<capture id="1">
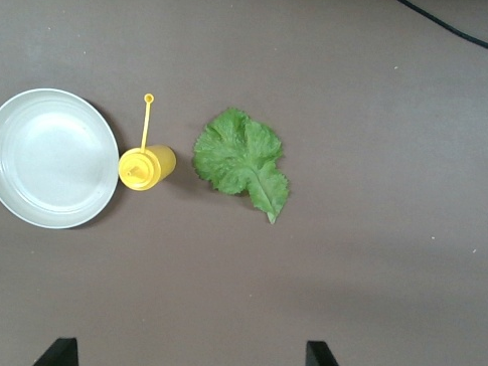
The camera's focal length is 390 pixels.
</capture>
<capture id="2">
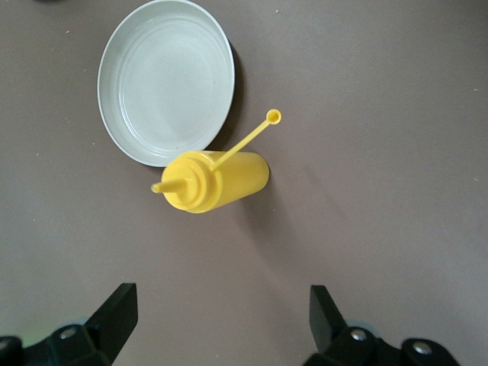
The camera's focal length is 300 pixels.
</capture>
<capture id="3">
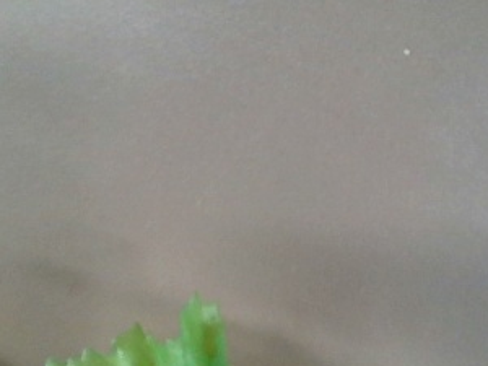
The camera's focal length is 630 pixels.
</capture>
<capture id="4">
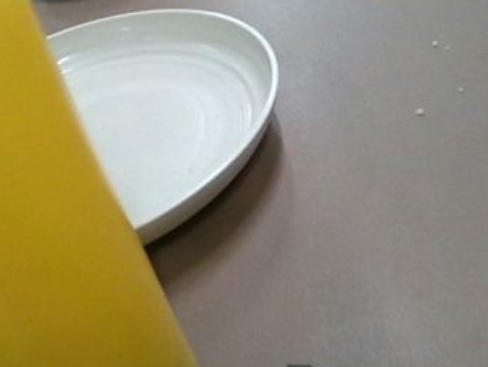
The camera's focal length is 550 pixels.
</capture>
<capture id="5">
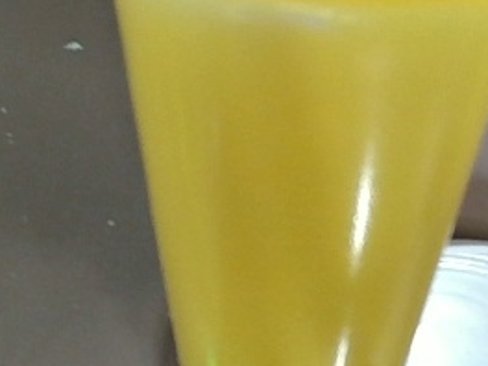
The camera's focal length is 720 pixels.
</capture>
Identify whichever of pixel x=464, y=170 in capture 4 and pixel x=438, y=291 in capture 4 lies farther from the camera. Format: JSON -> {"value": "pixel x=464, y=170 in capture 4"}
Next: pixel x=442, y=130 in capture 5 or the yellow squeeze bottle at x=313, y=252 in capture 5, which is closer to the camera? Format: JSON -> {"value": "yellow squeeze bottle at x=313, y=252 in capture 5"}
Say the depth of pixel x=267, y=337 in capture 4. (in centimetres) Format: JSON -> {"value_cm": 18}
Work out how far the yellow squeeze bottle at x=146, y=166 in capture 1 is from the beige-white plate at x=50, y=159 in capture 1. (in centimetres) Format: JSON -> {"value_cm": 23}
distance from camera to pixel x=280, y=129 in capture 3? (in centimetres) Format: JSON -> {"value_cm": 22}
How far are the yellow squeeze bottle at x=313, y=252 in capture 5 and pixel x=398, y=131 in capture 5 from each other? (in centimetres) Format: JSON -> {"value_cm": 3}
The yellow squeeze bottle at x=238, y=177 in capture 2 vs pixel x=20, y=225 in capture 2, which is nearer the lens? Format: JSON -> {"value": "yellow squeeze bottle at x=238, y=177 in capture 2"}
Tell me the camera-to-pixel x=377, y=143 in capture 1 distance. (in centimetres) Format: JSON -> {"value_cm": 57}
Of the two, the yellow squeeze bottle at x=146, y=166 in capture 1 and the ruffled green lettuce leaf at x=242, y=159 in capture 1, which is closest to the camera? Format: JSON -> {"value": "yellow squeeze bottle"}
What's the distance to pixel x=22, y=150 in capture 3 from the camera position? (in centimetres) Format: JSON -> {"value_cm": 23}
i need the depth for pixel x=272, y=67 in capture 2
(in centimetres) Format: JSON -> {"value_cm": 33}
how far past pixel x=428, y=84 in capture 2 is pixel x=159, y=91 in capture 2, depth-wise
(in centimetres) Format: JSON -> {"value_cm": 10}
